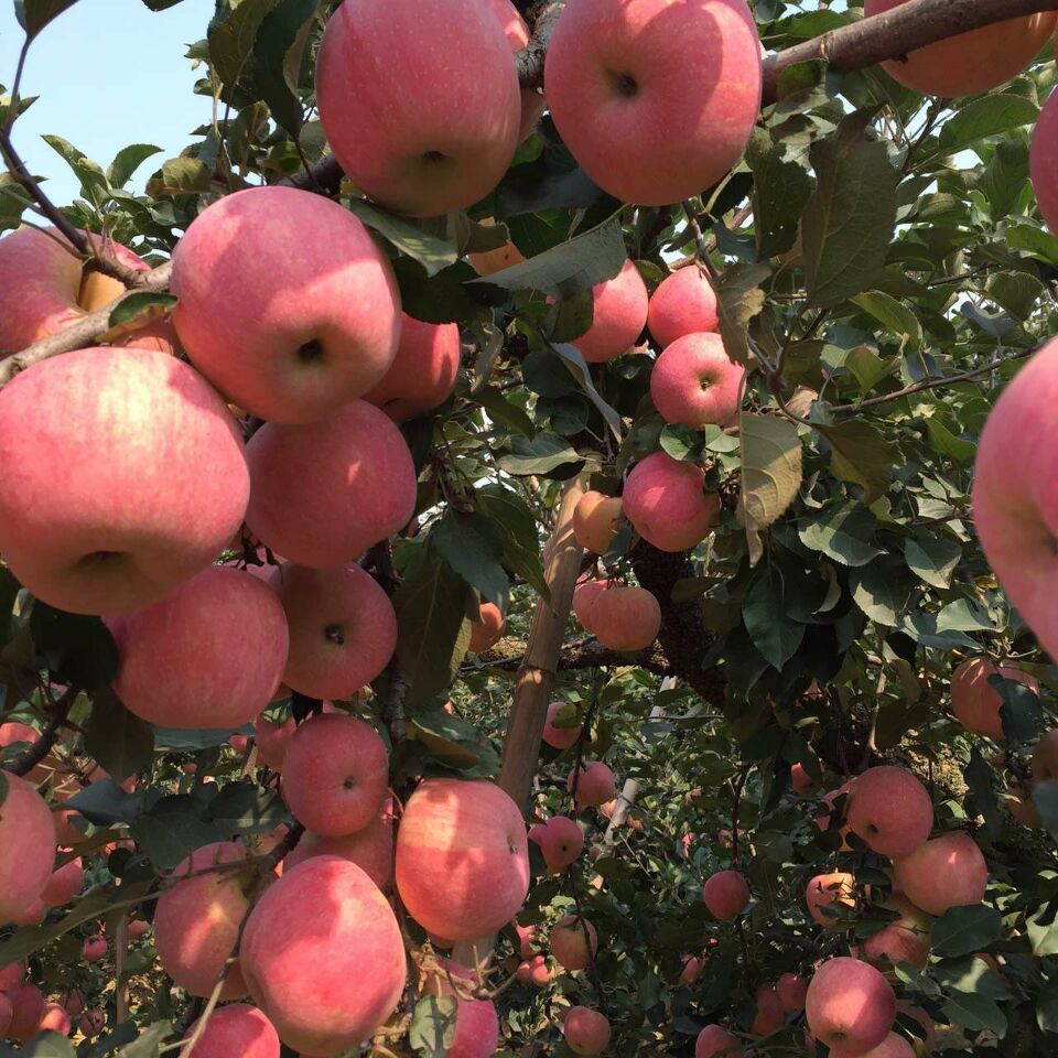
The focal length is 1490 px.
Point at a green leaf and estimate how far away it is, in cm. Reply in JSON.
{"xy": [848, 213], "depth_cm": 59.1}
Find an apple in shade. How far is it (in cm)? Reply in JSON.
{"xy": [285, 303], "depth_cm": 51.2}
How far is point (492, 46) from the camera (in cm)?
55.8
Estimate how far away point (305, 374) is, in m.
0.52
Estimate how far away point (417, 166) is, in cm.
56.2
